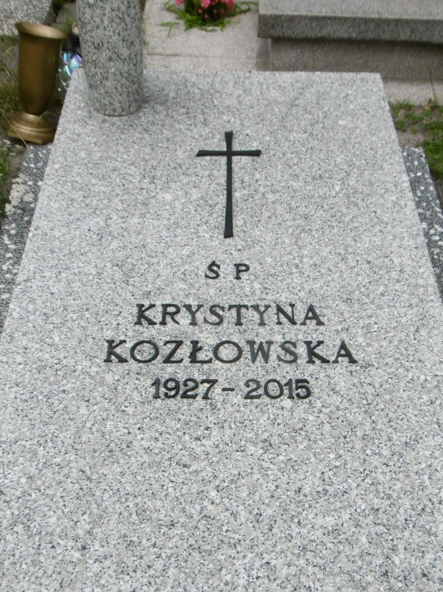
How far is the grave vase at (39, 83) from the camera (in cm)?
197.1
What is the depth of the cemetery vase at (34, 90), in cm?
197.1
